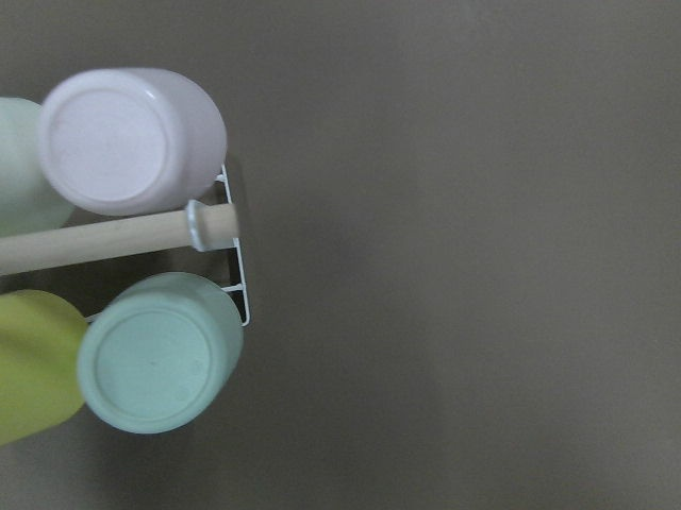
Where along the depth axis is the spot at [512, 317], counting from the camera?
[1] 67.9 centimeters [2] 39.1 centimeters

2

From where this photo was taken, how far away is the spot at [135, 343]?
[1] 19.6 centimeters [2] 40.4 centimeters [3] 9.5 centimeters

1

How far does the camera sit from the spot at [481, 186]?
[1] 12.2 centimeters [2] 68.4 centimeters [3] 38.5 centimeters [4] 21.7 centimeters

3

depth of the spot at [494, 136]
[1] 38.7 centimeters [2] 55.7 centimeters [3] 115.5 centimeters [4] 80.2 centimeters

1

